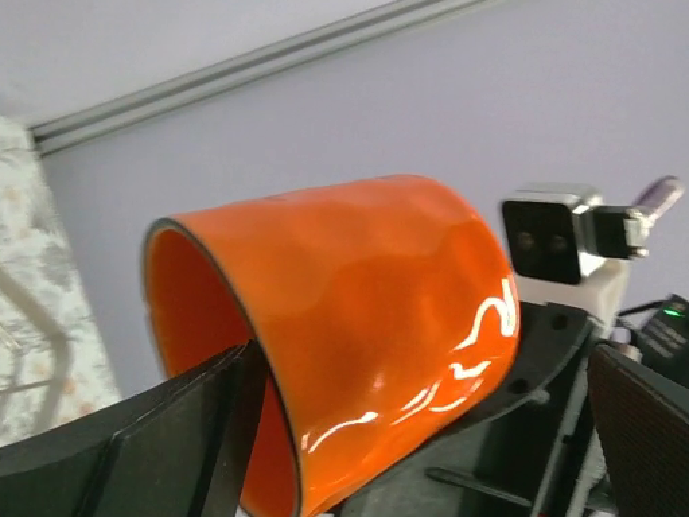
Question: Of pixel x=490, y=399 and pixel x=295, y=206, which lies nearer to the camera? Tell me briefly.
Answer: Should be pixel x=295, y=206.

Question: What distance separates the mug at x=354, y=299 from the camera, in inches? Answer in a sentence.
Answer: The mug at x=354, y=299 sits about 5.5 in away.

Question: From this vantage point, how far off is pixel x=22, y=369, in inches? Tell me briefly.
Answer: 22.2 in.

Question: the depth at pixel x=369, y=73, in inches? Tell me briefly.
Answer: 30.2 in from the camera.

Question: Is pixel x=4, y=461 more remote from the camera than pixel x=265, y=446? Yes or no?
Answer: no

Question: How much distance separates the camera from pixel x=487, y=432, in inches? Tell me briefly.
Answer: Maybe 8.2 in.

